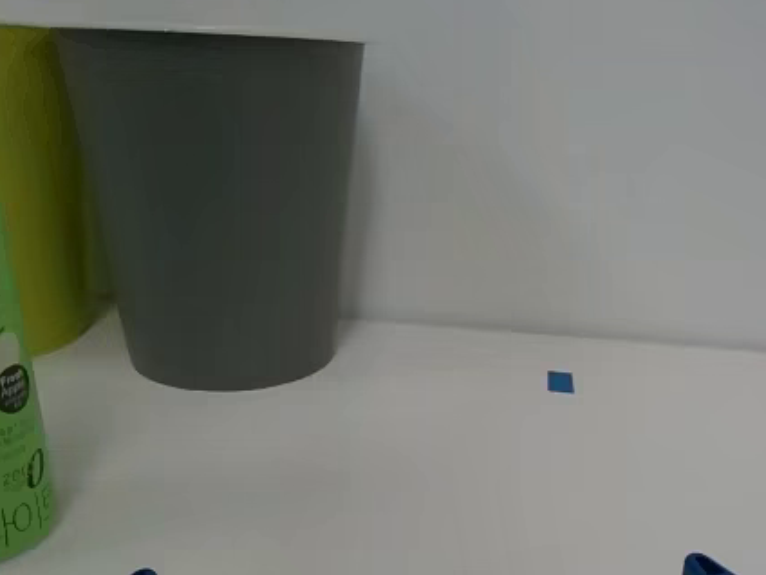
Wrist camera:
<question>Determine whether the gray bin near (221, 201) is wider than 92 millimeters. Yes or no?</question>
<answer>Yes.</answer>
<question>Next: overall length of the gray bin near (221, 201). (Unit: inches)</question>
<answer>8.9 inches.</answer>
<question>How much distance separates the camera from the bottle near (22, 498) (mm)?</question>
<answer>316 millimeters.</answer>
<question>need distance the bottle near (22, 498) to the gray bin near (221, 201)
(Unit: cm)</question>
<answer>20.8 centimeters.</answer>
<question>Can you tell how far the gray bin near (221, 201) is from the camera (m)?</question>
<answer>0.433 meters.</answer>
